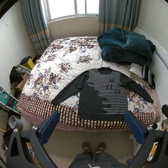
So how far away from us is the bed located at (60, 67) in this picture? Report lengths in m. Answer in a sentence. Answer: In this image, the depth of the bed located at (60, 67) is roughly 0.755m.
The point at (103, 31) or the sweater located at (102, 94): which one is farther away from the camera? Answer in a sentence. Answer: Ranking the point at (103, 31) and the sweater located at (102, 94) by depth, the farther comes out as the point at (103, 31).
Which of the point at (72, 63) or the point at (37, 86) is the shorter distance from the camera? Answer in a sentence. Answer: Of the point at (72, 63) and the point at (37, 86), the camera is closer to the point at (37, 86).
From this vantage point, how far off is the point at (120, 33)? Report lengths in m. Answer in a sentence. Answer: Along the camera's viewing axis, the point at (120, 33) is 0.715m out.
